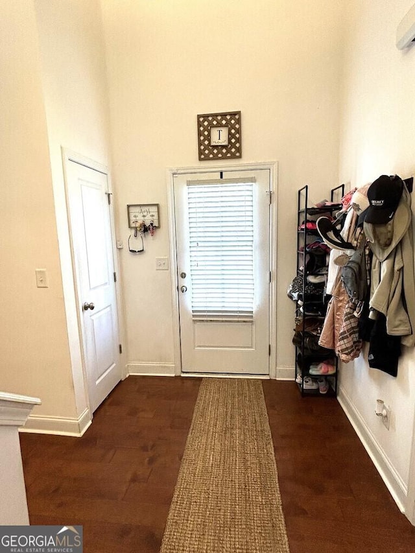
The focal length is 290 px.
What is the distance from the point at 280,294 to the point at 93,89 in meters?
2.50

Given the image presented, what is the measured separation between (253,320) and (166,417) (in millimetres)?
1193

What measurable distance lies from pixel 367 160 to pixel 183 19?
2.06m

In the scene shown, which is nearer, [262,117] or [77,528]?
[77,528]

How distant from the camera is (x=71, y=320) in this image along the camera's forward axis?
2172 millimetres

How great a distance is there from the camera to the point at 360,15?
210 cm

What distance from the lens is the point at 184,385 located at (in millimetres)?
2887

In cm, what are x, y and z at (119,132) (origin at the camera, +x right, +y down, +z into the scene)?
(-86, -140, 280)

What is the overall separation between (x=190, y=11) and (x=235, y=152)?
1258 mm

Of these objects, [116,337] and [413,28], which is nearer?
[413,28]

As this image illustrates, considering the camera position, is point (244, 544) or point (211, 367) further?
point (211, 367)

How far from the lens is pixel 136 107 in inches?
108

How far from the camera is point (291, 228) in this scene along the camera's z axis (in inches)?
107

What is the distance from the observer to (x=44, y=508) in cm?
162

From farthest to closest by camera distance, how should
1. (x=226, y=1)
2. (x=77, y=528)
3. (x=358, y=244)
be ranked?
(x=226, y=1) → (x=358, y=244) → (x=77, y=528)

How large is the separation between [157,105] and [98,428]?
9.43ft

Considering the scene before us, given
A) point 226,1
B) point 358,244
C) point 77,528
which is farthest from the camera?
point 226,1

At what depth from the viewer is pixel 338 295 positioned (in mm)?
2020

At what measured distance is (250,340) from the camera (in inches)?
116

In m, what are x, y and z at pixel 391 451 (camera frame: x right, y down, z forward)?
(1.09, 1.04, 1.70)

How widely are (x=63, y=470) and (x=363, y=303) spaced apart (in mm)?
2218

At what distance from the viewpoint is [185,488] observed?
1.71 meters

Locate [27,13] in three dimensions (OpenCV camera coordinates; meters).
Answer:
(-1.13, -1.65, 1.80)
